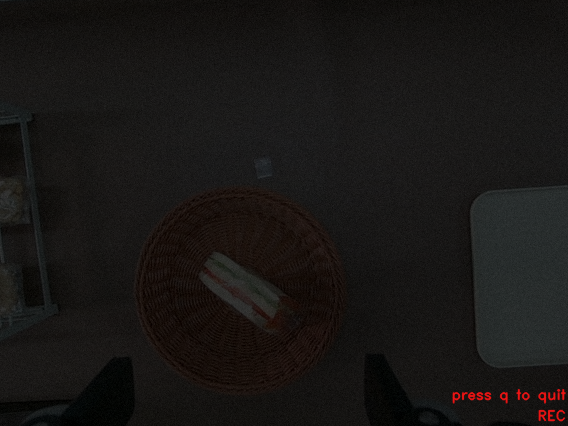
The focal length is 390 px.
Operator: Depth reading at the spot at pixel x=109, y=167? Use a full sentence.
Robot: The spot at pixel x=109, y=167 has a depth from the camera of 0.603 meters.
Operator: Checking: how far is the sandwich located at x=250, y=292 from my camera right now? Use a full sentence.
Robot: In camera coordinates, the sandwich located at x=250, y=292 has a depth of 0.497 meters.
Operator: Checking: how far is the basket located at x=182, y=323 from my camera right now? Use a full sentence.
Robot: Along the camera's viewing axis, the basket located at x=182, y=323 is 0.590 meters out.
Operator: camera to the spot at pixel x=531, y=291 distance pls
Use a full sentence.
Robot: The spot at pixel x=531, y=291 has a depth from the camera of 0.586 meters.
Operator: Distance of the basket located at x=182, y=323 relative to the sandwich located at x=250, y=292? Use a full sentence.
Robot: distance from the sandwich located at x=250, y=292 to the basket located at x=182, y=323 is roughly 0.159 meters
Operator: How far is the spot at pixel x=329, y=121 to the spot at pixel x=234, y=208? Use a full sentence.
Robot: The distance from the spot at pixel x=329, y=121 to the spot at pixel x=234, y=208 is 0.193 meters.
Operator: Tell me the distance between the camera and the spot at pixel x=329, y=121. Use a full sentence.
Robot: From the viewpoint of this photo, the spot at pixel x=329, y=121 is 0.593 meters away.
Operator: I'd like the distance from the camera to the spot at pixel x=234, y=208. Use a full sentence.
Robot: The camera sees the spot at pixel x=234, y=208 at a depth of 0.573 meters.
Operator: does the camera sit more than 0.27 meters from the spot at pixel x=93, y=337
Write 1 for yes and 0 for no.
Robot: 1
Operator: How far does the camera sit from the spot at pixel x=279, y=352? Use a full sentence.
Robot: The distance from the camera to the spot at pixel x=279, y=352 is 0.583 meters.
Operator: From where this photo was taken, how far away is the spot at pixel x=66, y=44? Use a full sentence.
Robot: Relative to the camera, the spot at pixel x=66, y=44 sits at a depth of 0.600 meters.
